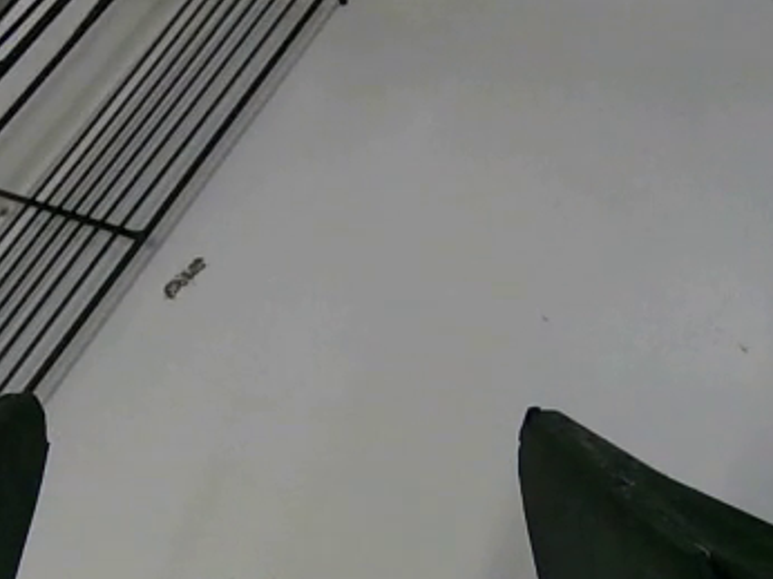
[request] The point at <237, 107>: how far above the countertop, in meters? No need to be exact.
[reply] 0.00m.
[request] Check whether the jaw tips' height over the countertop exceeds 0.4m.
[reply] No.
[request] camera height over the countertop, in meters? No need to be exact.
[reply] 0.32m.
